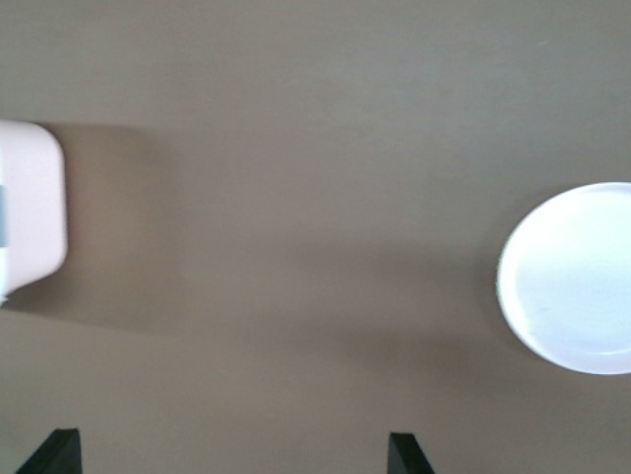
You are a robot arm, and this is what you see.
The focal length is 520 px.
Query: The point at 239,92 to the point at 364,342, how far, in millimetres?
Result: about 311 mm
Query: The point at 454,200 closer than the point at 118,407? (yes/no)
Result: yes
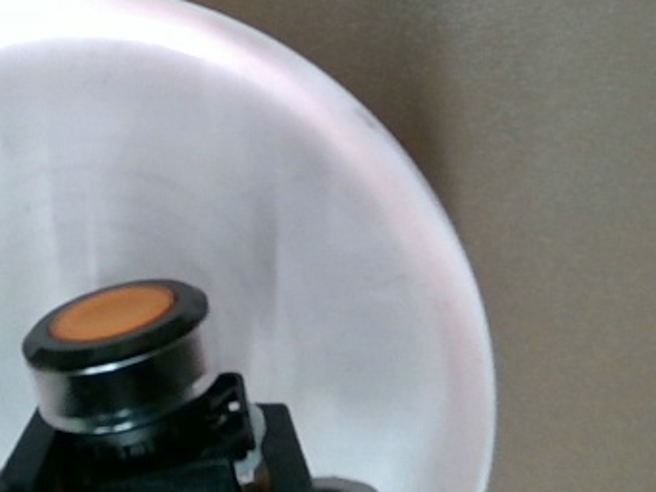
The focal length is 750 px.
Query: The point at 424,331 to the point at 328,362, how far, in millimetres?
Result: about 24 mm
